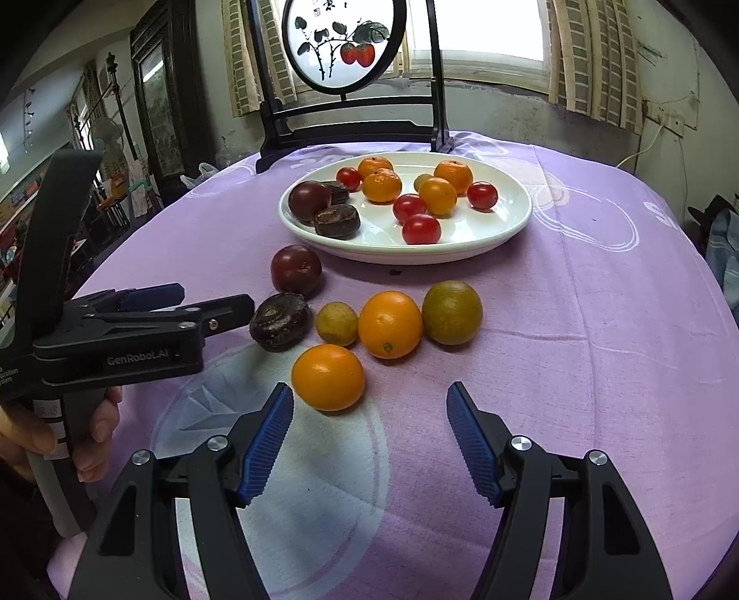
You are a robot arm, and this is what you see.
distance from camera to the purple-clothed tabletop at pixel x=600, y=323?
Answer: 158 mm
Compared with pixel x=578, y=124, is the smooth orange citrus fruit at pixel x=328, y=376 closer to the camera?
Answer: yes
What is the Euclidean distance between the smooth orange citrus fruit at pixel x=328, y=376 and the purple-clothed tabletop at pixel x=600, y=323?
Answer: 191 mm
What's nearer the camera in this picture, pixel x=248, y=137 or pixel x=542, y=275?
Answer: pixel x=542, y=275
is pixel x=295, y=177 behind pixel x=384, y=223 depth-wise
Answer: yes
From the camera, how far is pixel x=419, y=354?
Answer: 167 mm
Could you check if pixel x=280, y=145 is closer to the camera than 1000 mm?
Answer: yes
